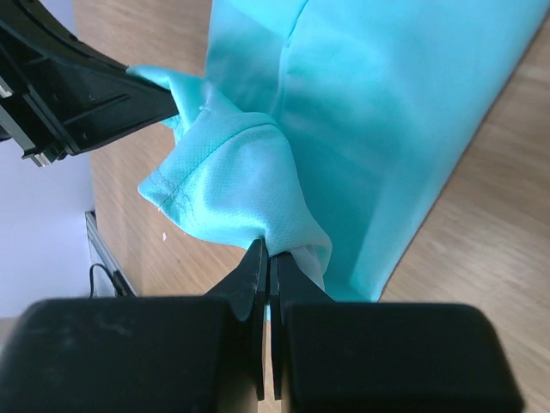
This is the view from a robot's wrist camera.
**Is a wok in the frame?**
No

**Can the camera see the t-shirt right now?**
Yes

